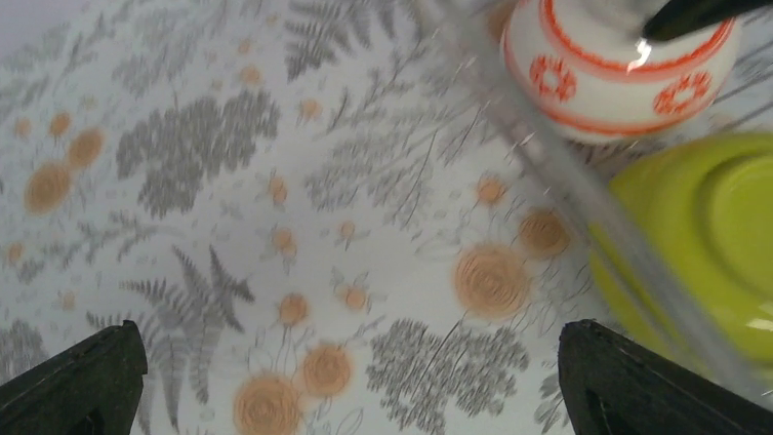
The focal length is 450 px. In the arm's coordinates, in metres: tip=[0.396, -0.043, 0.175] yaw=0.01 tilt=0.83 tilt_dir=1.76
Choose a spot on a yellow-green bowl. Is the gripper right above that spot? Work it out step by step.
Yellow-green bowl: pixel (692, 193)
Where the gripper would land: (407, 357)
Gap right in the picture: about 0.122 m
Gap up in the picture: about 0.059 m
Picture right, in the arm's axes = (cos(yaw), sin(yaw)) = (cos(0.01), sin(0.01)) = (1.000, 0.010)
Picture up, in the arm's axes = (-sin(yaw), cos(yaw)) = (-0.010, 1.000)
Move = gap right * picture right + gap up * picture up = 0.122 * (1.000, 0.010) + 0.059 * (-0.010, 1.000) = (0.121, 0.060) m
Goal = tip + move = (0.396, -0.043) + (0.121, 0.060) = (0.517, 0.017) m
Length of the move = sqrt(0.121^2 + 0.060^2) = 0.135 m
Lined up (within 0.02 m)? 0.135 >= 0.02, so no
